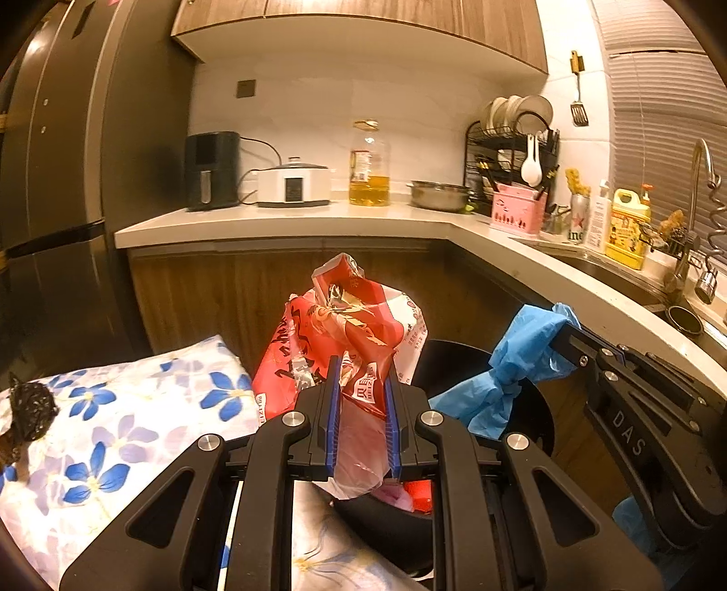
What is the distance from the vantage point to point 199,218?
679mm

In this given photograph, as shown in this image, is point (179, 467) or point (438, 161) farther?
point (438, 161)

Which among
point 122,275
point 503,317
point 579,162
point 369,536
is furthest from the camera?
point 579,162

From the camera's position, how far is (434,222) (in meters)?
0.712

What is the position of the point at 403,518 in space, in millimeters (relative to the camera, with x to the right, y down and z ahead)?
(27, 141, 137)

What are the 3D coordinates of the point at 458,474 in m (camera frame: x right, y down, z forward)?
(0.023, 0.042, 0.054)

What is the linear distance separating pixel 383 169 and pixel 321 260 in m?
0.496

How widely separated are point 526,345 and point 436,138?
1.296 m

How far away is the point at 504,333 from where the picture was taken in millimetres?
531

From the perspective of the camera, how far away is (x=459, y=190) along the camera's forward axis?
1006mm

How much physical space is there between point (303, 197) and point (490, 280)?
630 mm

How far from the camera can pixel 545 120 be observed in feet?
2.551

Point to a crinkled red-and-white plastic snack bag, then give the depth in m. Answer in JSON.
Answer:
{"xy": [346, 332], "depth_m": 0.136}

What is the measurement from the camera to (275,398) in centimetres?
12.8

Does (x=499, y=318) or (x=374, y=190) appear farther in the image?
(x=374, y=190)

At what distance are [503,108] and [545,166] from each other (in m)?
0.281

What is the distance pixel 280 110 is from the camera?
987 millimetres

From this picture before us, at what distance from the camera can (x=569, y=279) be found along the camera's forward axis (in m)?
0.320
